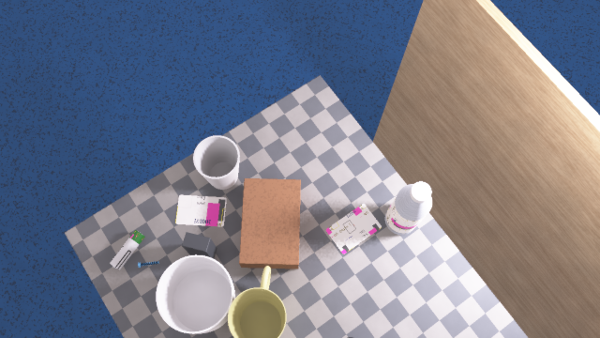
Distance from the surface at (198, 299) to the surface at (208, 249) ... 10.2 cm
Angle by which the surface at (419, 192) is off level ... 1 deg
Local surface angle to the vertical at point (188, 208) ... 90 deg
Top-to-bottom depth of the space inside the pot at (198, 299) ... 9.0 cm
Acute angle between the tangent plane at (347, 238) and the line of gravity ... 90 deg
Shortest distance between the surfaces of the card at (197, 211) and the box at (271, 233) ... 3.4 cm
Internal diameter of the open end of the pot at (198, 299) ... 11.3 cm
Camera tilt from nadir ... 20 deg
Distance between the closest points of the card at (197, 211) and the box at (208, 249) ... 3.1 cm
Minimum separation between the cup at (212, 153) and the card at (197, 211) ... 1.5 cm
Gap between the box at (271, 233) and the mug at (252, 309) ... 0.8 cm
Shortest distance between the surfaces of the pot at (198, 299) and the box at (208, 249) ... 0.8 cm
